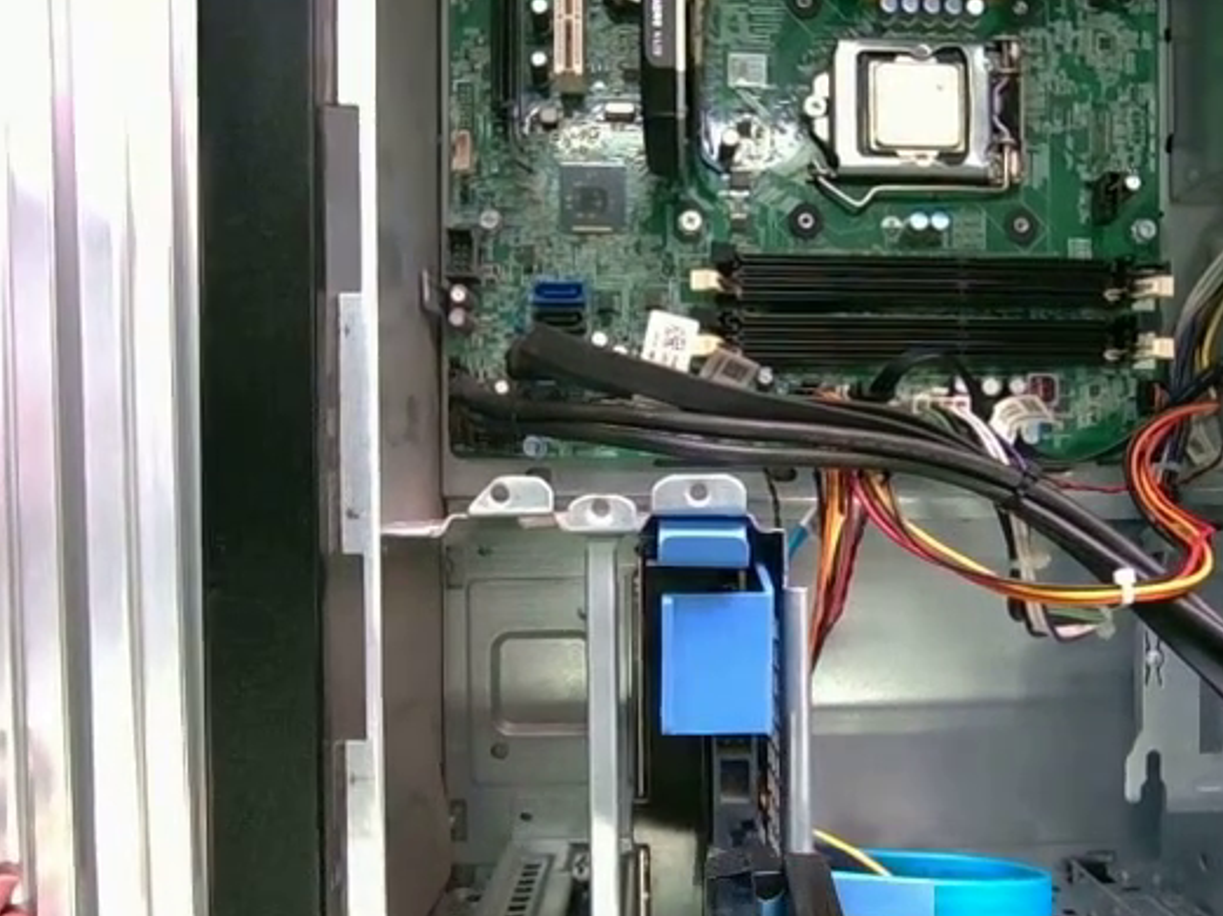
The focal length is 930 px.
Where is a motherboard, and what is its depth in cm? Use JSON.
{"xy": [752, 167], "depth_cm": 31.3}
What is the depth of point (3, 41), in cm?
31.3
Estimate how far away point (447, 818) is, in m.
0.310
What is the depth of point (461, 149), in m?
0.306
